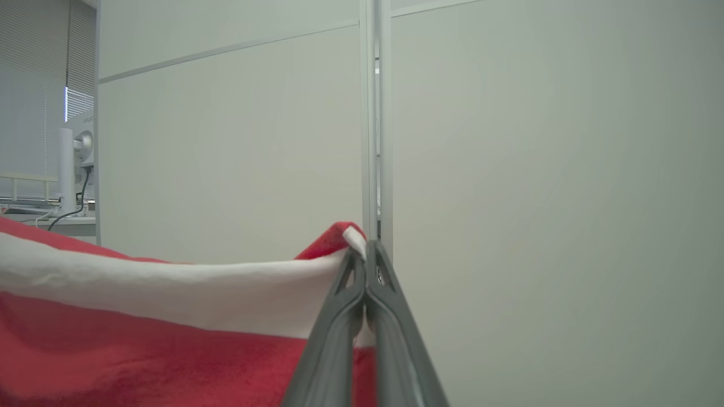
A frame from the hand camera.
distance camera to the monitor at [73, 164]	44.2 in.
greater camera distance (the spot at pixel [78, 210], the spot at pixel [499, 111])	The spot at pixel [78, 210].
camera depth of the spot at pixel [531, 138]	23.4 in.
